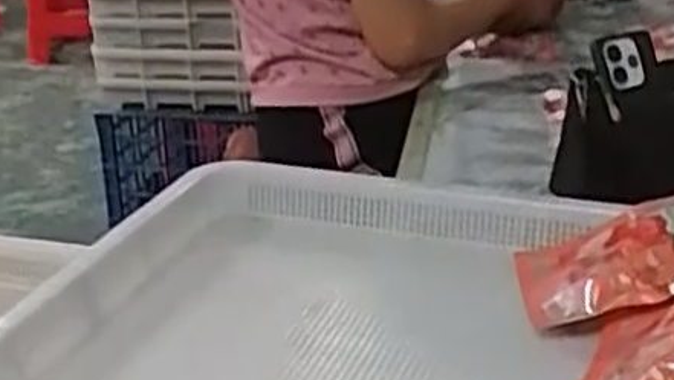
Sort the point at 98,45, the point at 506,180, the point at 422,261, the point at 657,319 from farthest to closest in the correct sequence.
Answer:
the point at 98,45
the point at 506,180
the point at 422,261
the point at 657,319

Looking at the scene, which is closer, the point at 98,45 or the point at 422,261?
the point at 422,261

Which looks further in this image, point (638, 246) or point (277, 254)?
point (277, 254)

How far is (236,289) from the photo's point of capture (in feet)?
2.87

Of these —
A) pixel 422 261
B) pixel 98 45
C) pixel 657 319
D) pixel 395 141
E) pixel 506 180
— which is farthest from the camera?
pixel 98 45

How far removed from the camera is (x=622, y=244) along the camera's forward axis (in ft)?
2.64

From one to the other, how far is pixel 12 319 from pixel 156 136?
1439 mm

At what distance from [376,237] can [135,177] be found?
1.38 metres

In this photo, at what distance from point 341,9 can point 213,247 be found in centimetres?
58.8

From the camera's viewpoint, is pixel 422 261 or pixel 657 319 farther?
pixel 422 261

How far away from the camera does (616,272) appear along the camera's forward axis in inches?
30.97

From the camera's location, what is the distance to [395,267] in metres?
0.88

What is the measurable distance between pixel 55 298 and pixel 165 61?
1249 mm

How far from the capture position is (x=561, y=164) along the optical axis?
1037mm

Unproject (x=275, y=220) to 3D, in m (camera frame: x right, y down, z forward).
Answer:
(-0.058, 0.029, 0.981)

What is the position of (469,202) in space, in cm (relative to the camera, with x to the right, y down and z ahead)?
(11.9, 1.1, 93.4)

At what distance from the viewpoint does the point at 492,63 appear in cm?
154.4

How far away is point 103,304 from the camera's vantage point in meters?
0.81

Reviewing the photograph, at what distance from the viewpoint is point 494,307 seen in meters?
0.78

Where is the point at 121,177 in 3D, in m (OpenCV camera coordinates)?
(-0.463, -0.026, 2.221)

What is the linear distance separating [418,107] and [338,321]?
544mm

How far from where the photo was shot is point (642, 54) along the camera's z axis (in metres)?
1.10

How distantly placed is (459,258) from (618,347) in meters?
0.18
